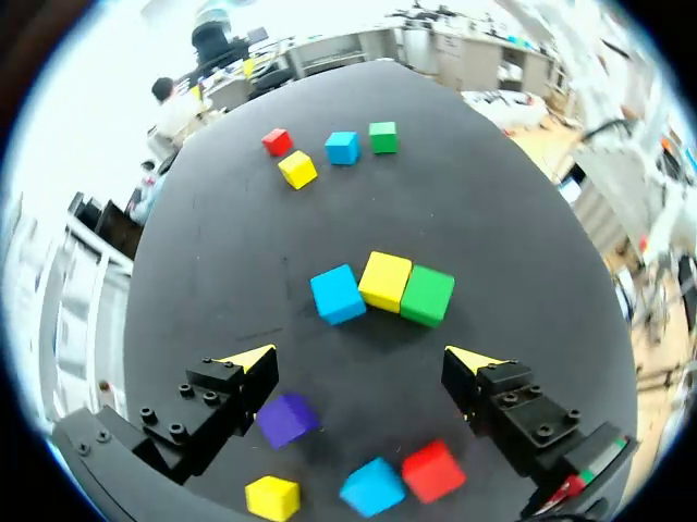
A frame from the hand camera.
Is a green cube in the frame? (Y/N) -> Y
